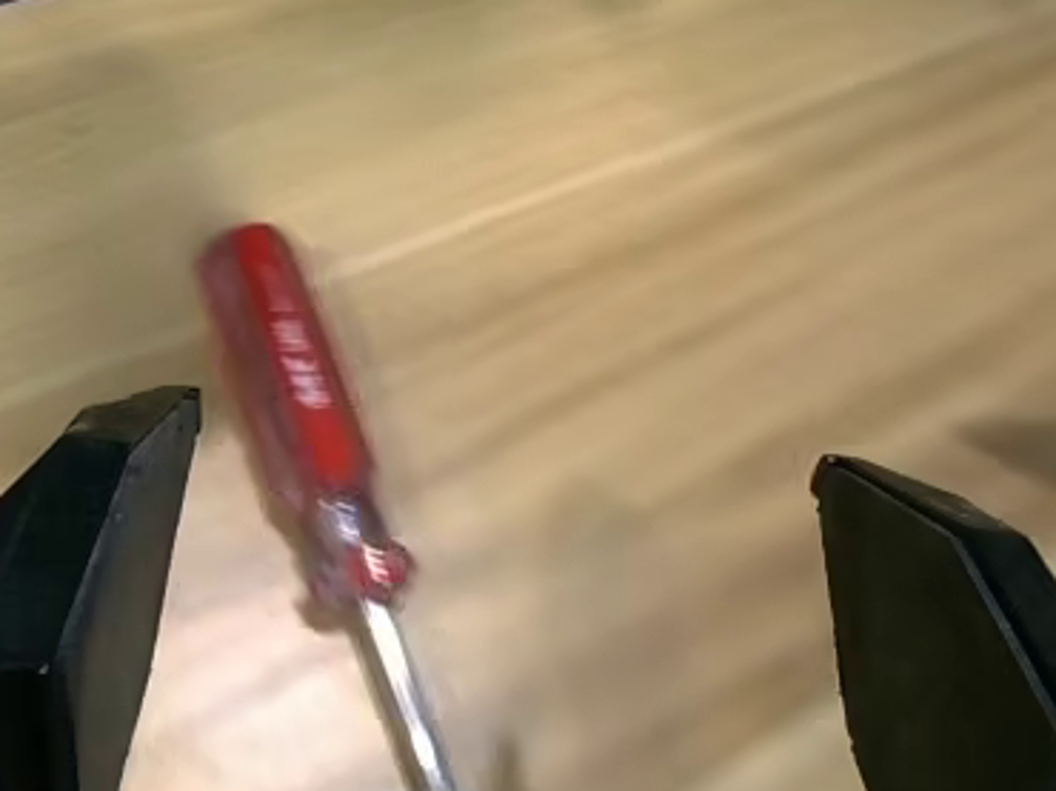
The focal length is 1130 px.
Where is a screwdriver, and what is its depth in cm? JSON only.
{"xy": [295, 404], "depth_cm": 23.3}
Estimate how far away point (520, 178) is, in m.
0.277
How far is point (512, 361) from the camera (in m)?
0.257
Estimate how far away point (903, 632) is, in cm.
10.4
